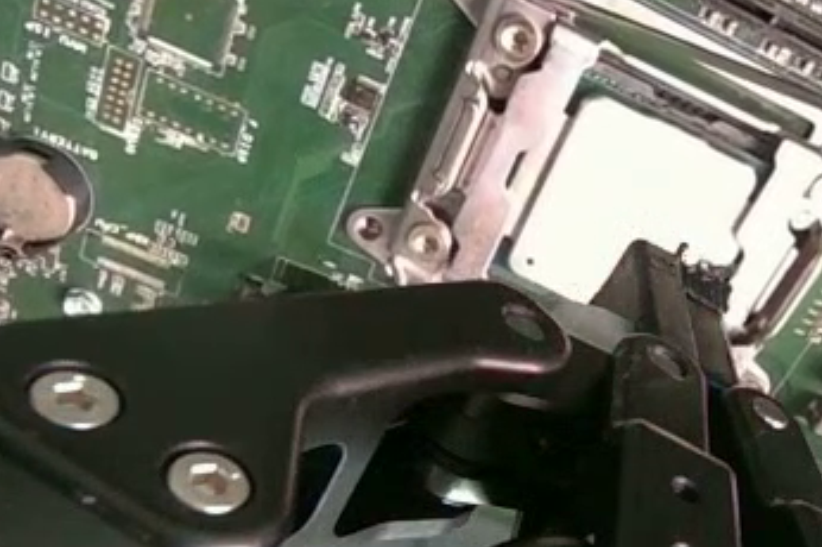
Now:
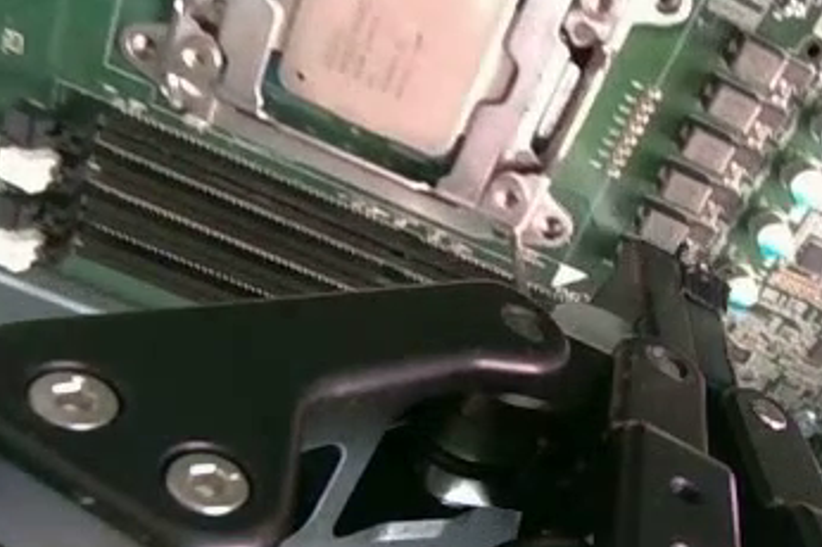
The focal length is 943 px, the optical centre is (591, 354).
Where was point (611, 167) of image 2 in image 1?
[813, 334]
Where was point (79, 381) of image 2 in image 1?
on the gripper
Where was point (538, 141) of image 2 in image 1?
[751, 316]
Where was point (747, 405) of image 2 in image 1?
on the gripper
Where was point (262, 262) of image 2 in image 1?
hidden
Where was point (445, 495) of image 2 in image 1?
moved
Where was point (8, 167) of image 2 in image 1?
hidden
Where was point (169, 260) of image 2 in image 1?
hidden
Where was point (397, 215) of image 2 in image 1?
hidden
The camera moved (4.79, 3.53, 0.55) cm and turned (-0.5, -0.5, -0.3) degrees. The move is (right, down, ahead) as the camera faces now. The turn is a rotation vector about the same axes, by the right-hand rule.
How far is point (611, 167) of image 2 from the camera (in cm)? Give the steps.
In image 1: (813, 334)
Lens distortion: small
Without the rotation = (813, 334) rotated by (0.5, 0.5, 0.3) degrees = (822, 327)
Parallax in x = 822 - 611 = 211 px
Pixels from centre = 822 - 591 = 231 px
Depth = (focal length * move right - pixels from centre * move ahead) / parallax = (943 * 4.79 - 231 * 0.55) / 211 = (4516.97 - 127.05) / 211 = 4389.92 / 211 = 20.8 cm
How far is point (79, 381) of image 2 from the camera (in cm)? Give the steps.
In image 1: it moves with the camera, so can't triangulate
Depth ≈ 7.4 cm
